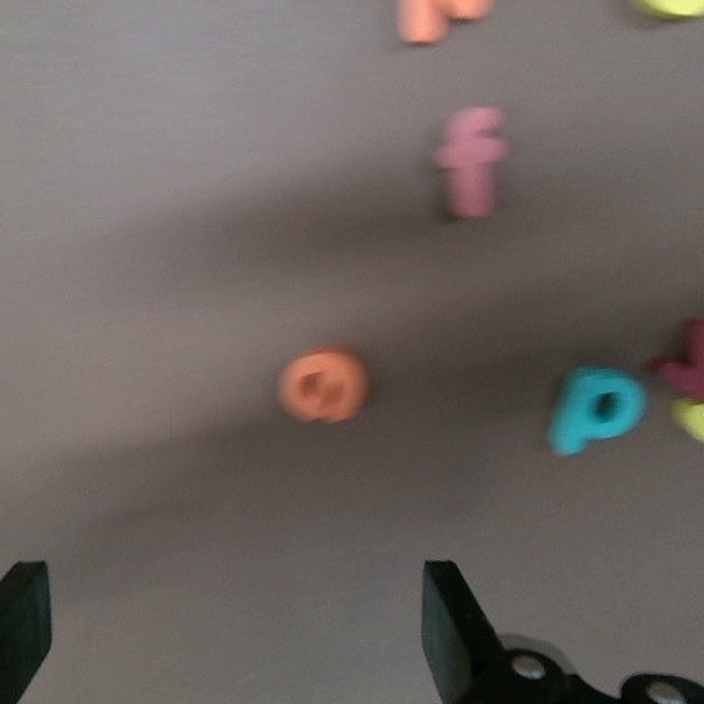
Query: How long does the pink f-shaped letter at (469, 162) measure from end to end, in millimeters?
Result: 33 mm
